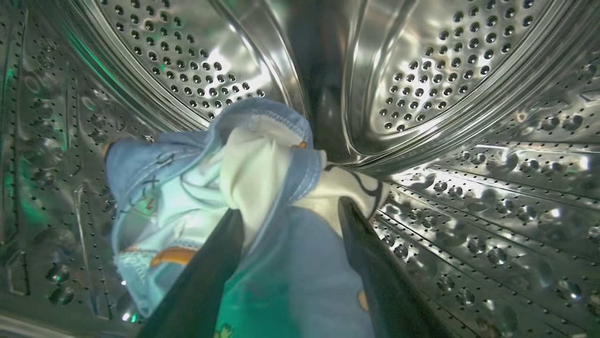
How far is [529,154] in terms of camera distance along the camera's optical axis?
21.7 cm

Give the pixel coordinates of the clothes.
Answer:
(154, 169)

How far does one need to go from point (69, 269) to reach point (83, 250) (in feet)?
0.06

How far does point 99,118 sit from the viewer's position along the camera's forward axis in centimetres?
24.6

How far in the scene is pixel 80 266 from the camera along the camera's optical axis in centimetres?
17.9

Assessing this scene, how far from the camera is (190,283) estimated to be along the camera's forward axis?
0.202 ft

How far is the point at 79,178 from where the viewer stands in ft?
0.70

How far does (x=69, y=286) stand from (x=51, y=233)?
0.05 metres

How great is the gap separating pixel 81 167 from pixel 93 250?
8.3 cm

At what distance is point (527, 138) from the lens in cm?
22.3

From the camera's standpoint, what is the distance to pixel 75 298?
6.45 inches

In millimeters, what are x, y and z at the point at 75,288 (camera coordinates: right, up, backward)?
(-172, -96, -168)

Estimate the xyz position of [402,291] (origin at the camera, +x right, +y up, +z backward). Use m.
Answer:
(0.027, -0.034, -0.060)

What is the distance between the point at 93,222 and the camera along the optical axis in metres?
0.21
